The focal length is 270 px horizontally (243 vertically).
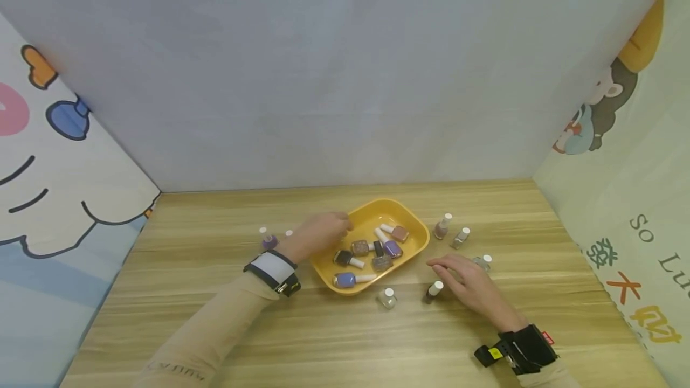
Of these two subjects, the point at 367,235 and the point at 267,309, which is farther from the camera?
the point at 367,235

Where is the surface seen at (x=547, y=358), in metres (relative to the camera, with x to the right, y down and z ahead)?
(0.278, 0.255, 0.386)

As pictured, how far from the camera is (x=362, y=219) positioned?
0.645 m

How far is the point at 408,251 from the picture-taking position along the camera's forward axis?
0.596 metres

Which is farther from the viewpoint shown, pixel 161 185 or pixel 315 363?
pixel 161 185

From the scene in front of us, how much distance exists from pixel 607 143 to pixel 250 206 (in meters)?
0.785

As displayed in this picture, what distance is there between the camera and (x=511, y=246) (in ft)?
2.010

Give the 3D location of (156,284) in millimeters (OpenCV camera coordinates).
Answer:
(-388, 199, 552)

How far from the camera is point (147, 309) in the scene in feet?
1.718

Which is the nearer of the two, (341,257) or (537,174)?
(341,257)

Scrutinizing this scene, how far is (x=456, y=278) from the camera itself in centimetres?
47.2

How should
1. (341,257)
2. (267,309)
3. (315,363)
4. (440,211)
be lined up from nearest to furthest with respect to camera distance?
(315,363) → (267,309) → (341,257) → (440,211)

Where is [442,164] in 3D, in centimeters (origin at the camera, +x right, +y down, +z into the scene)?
(23.6, -8.8, 70.2)

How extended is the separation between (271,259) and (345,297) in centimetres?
20.6

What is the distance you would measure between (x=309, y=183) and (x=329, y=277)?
278 mm

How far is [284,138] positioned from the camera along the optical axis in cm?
63.4

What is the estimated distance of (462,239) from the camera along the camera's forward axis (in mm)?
587

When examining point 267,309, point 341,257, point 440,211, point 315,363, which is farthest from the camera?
point 440,211

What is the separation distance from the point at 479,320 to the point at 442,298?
0.076 meters

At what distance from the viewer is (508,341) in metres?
0.421

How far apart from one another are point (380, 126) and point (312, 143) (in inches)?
6.47

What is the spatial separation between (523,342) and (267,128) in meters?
0.638

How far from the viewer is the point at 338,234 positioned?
0.495 meters
